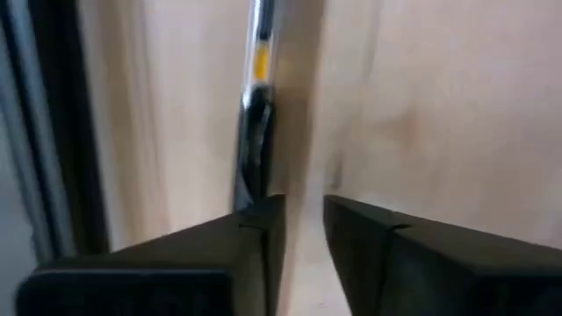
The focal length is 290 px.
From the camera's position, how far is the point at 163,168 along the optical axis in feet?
0.396

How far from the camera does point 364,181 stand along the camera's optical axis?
0.104m

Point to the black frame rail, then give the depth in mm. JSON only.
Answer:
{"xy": [53, 132], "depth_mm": 108}

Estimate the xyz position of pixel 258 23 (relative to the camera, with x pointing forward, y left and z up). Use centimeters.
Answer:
(9.3, 0.8, 4.5)

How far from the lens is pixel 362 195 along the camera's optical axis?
10.6cm

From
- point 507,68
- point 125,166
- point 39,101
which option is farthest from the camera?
point 125,166

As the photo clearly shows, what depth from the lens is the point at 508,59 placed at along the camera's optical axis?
8.2cm

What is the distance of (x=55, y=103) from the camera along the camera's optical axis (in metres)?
0.105

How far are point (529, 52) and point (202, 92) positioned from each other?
0.104 metres

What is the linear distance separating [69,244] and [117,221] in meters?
0.020

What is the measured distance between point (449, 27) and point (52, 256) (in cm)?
18.0

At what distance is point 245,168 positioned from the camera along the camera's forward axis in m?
0.107

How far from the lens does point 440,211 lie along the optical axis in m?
0.101

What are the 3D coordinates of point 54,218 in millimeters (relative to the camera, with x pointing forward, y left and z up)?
(120, 98, -25)

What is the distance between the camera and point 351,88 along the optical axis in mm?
94

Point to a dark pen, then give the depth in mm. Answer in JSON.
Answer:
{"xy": [255, 149], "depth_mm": 104}

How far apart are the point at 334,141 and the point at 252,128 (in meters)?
0.030

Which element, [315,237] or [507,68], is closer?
[507,68]
